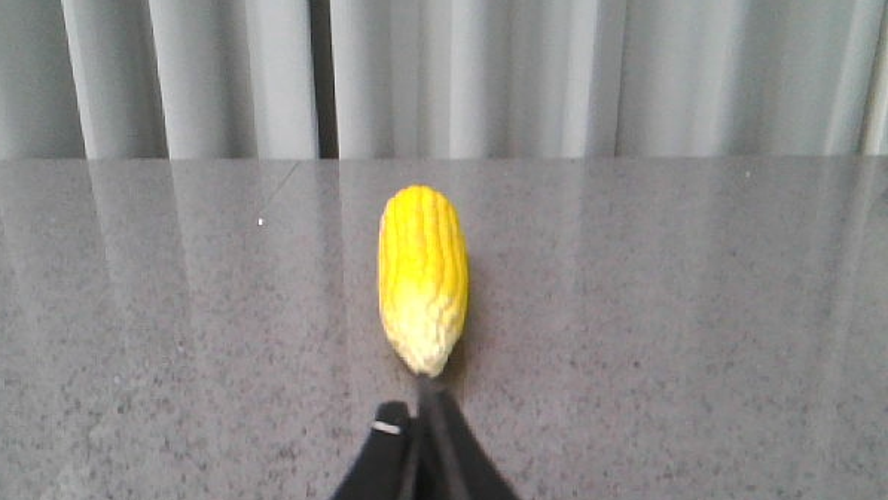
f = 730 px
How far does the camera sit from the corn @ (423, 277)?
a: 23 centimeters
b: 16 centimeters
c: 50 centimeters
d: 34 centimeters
d

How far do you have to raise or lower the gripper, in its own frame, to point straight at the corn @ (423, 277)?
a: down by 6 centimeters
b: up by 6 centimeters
a

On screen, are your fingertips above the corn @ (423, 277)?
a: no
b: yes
a

